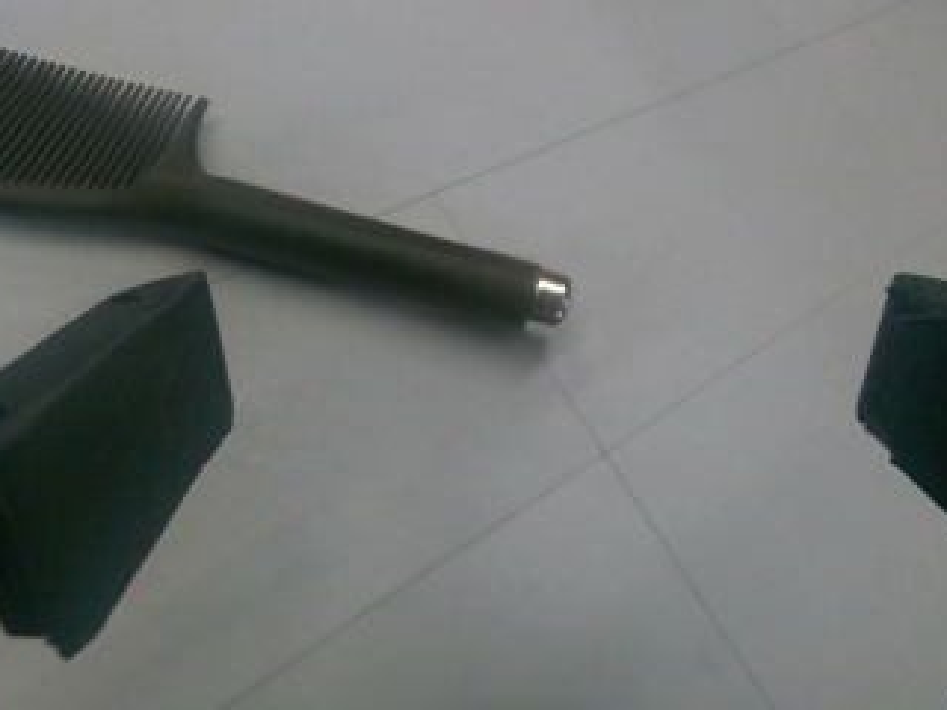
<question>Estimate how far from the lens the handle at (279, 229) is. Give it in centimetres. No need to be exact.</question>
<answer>17</answer>
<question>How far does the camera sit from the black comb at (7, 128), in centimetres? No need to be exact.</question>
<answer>17</answer>
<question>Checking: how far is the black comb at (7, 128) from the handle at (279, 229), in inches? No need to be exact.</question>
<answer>3</answer>
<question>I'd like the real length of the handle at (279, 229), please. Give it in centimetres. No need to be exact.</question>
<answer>11</answer>
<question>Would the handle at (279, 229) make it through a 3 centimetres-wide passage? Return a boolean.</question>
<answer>True</answer>
